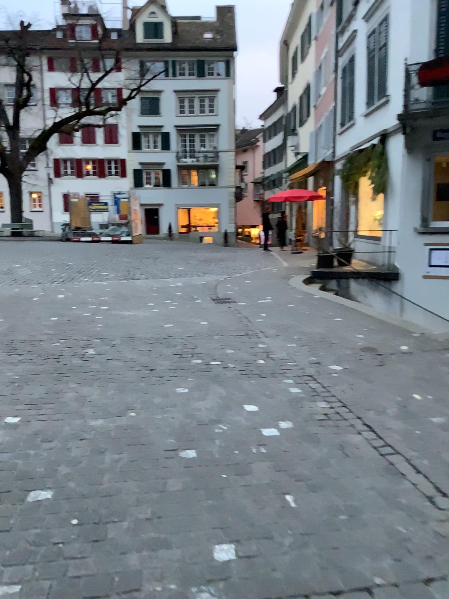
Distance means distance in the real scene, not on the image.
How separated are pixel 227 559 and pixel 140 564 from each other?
12.7 inches

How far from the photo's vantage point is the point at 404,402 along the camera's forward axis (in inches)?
138

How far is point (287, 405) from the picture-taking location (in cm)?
349

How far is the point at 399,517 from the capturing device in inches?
85.6

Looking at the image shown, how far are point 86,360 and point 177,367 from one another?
84 cm

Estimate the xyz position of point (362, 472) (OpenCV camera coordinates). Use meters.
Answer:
(0.72, 0.93, 2.56)

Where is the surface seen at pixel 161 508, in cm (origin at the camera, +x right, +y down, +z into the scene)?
(-28, 95, 219)

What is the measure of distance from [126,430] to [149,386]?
33.4 inches

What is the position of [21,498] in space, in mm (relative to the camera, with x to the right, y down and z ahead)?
(-919, 932, 2250)

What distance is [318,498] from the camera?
2.30 meters

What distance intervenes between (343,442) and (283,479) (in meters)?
0.60

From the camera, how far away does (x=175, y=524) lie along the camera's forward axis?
2080 millimetres

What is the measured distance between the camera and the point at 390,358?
15.1 ft

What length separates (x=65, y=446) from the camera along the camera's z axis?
2768 millimetres

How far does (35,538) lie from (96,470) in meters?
0.55

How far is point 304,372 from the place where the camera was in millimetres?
4227

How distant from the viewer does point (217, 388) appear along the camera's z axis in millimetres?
3822
